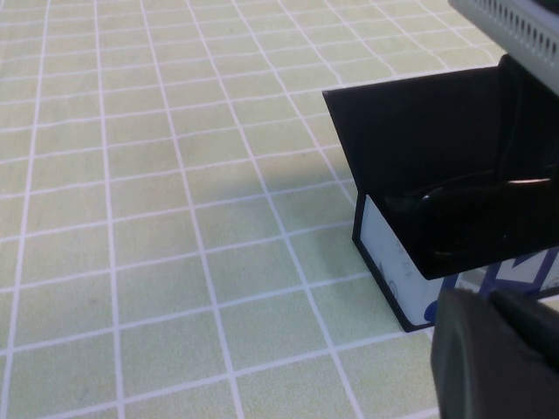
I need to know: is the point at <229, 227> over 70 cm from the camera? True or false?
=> false
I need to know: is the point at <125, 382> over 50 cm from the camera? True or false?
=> false
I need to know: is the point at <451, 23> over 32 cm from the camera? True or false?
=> true
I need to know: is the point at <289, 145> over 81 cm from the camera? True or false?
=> false
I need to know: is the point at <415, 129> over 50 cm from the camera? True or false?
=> false
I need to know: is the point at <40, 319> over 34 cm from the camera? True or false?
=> false
